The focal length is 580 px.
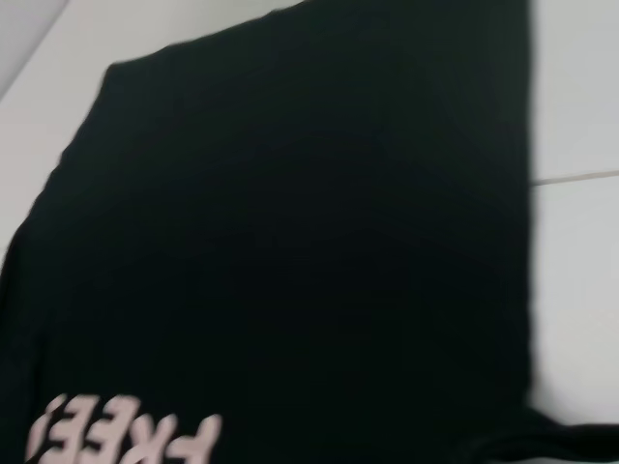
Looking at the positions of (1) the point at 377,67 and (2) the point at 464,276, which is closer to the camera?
(2) the point at 464,276

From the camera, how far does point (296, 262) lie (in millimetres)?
415

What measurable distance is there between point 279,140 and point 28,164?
396 mm

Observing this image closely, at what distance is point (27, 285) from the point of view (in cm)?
56.9

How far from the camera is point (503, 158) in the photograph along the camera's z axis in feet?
1.244

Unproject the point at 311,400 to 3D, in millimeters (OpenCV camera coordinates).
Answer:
(-2, 98, 342)

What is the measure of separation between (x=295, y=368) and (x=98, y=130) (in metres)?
0.467

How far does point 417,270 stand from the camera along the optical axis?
360mm

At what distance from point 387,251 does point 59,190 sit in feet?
1.412

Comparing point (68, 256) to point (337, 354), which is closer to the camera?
point (337, 354)

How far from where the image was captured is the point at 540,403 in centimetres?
28.1

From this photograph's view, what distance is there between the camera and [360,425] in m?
0.319

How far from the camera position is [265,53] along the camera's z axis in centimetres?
61.8

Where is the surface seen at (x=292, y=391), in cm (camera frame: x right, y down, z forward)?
(-1.4, 9.5, 35.3)

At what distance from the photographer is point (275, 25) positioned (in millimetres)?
645

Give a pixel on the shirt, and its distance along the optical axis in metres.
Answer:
[290, 242], 0.431 metres

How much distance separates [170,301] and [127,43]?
1.676 ft
